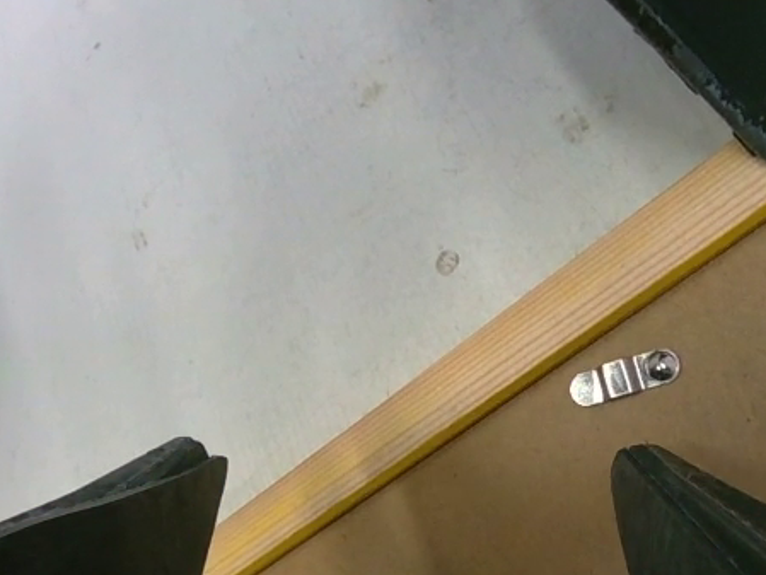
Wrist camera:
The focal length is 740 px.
Measured left/right from the fingertips, the small metal clip seen at <647, 371> sits 52 millimeters right.
Along the gripper's pointing direction, the small metal clip seen at <647, 371> lies ahead of the fingertips by 22 millimeters.
